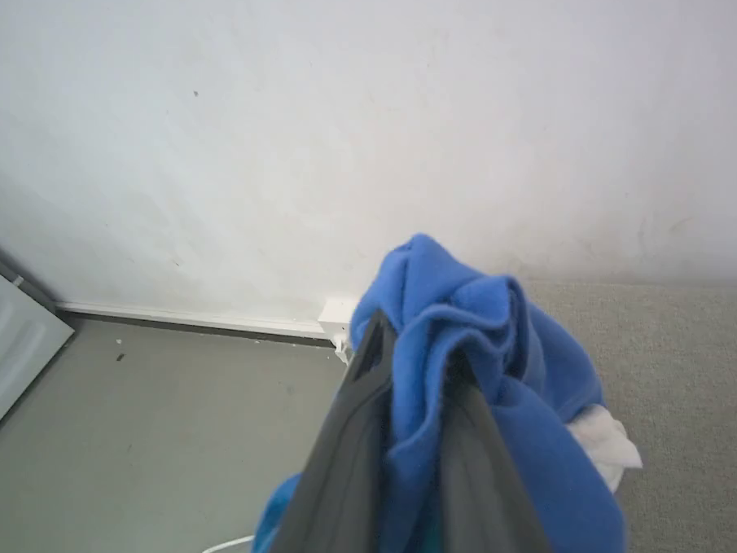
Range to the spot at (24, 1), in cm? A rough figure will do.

approx. 53 centimeters

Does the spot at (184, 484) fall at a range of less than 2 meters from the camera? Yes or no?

yes

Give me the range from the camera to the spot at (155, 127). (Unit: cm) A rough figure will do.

approx. 62 centimeters

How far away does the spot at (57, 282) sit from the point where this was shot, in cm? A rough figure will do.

approx. 135 centimeters

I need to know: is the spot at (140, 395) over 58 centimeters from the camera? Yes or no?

yes

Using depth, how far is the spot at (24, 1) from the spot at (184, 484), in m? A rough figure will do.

approx. 0.84 meters

